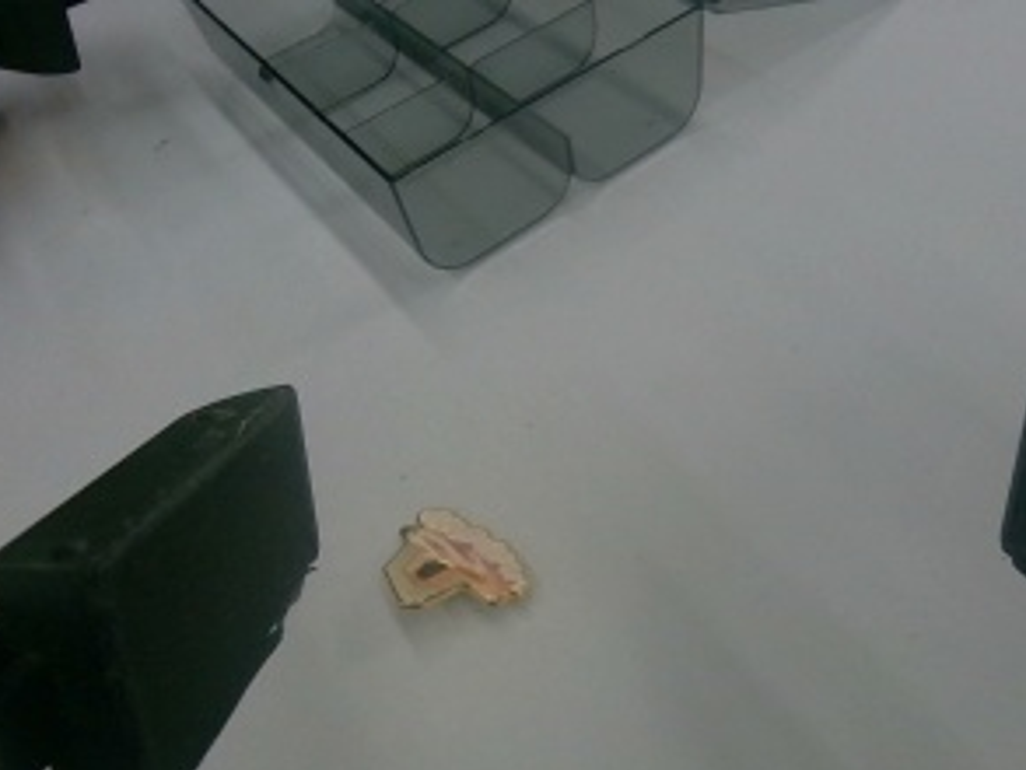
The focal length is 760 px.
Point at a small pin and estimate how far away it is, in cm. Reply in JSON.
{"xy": [453, 565], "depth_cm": 18.8}
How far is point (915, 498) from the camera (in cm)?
19.1
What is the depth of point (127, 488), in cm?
6.9
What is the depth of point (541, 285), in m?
0.247
